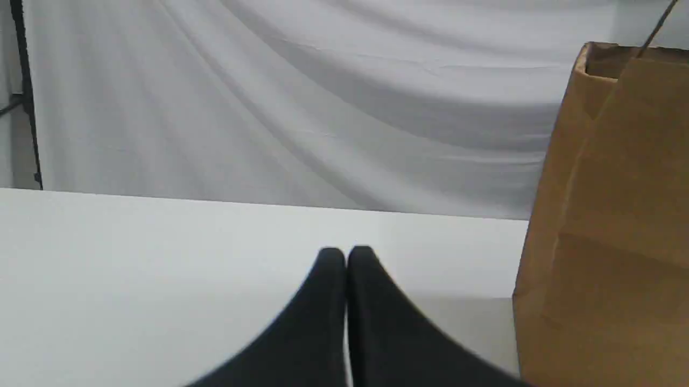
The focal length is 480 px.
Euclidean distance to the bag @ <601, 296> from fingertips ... 29.3 centimeters
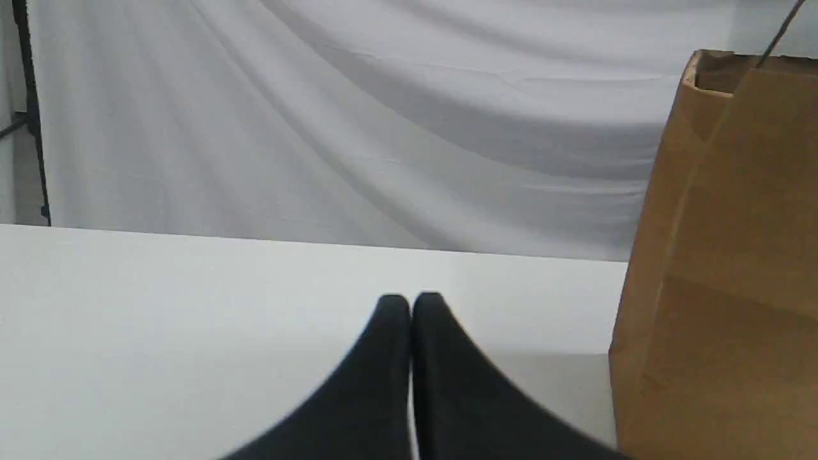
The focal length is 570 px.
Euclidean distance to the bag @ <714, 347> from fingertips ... 29.2 centimeters
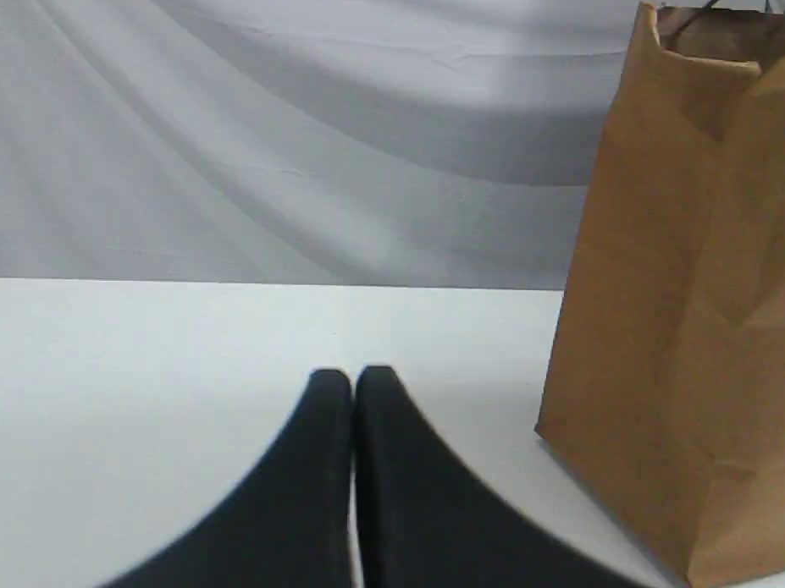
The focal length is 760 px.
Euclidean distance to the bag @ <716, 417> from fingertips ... 27.1 centimeters
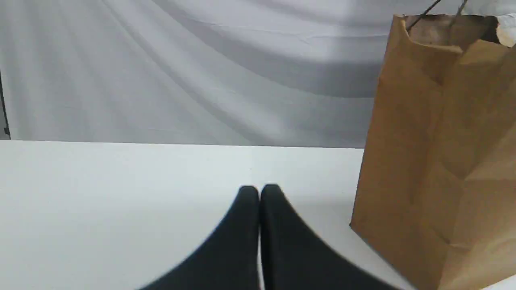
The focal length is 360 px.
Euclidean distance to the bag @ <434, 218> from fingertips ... 29.3 centimeters
